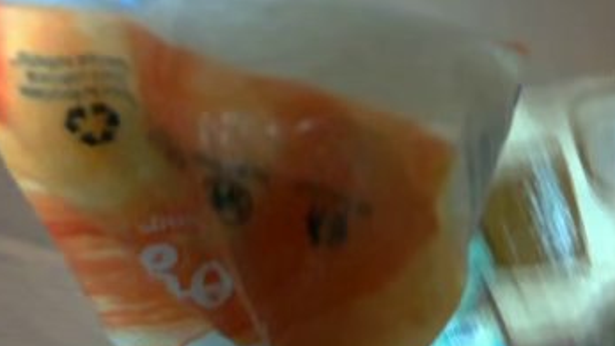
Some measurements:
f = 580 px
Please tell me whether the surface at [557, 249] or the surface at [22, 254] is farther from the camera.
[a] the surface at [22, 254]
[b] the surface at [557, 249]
[a] the surface at [22, 254]
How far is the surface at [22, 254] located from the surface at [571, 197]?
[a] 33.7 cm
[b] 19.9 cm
[a] 33.7 cm
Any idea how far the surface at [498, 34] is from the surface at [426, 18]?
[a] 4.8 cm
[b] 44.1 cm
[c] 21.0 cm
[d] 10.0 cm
[a] 4.8 cm
